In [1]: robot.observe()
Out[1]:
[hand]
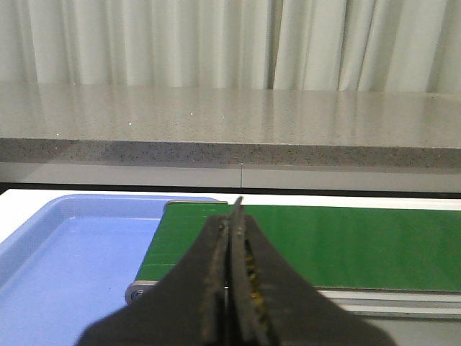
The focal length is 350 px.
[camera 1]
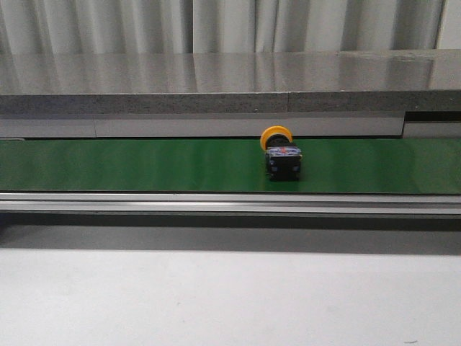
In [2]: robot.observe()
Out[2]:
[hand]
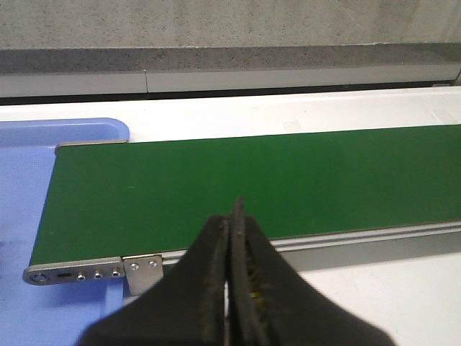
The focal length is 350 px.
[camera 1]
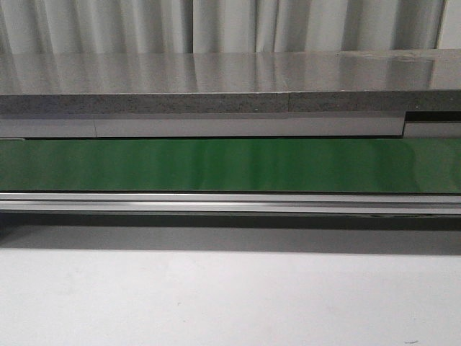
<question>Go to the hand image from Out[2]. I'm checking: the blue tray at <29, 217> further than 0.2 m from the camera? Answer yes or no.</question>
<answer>Yes.</answer>
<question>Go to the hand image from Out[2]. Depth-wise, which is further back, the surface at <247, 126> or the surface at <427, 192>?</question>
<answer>The surface at <247, 126>.</answer>
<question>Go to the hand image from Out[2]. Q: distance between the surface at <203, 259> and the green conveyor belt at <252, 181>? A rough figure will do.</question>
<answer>About 0.31 m.</answer>
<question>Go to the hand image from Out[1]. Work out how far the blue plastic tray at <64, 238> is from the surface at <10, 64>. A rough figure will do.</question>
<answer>About 0.79 m.</answer>
